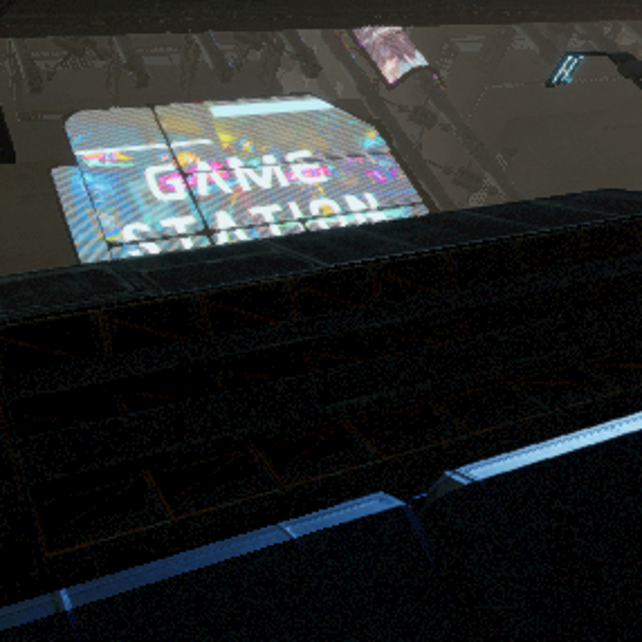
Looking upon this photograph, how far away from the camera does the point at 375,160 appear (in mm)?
21099

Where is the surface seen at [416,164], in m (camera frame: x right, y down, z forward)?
(2.84, -4.82, 23.08)

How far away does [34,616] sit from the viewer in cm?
194

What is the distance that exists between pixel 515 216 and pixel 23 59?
1606 centimetres

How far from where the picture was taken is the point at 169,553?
258 centimetres

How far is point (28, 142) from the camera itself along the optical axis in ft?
58.9

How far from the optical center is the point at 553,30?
87.4 ft

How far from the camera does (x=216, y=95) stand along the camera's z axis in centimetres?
2317

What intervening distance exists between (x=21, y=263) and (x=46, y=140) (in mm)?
3996

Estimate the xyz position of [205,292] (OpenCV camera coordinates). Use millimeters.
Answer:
(-582, -137, 3506)

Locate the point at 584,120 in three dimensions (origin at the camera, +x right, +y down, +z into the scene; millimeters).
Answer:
(9117, -7037, 26963)

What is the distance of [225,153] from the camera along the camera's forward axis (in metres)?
19.4

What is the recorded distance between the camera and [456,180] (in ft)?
75.7

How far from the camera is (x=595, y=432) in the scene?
3062mm
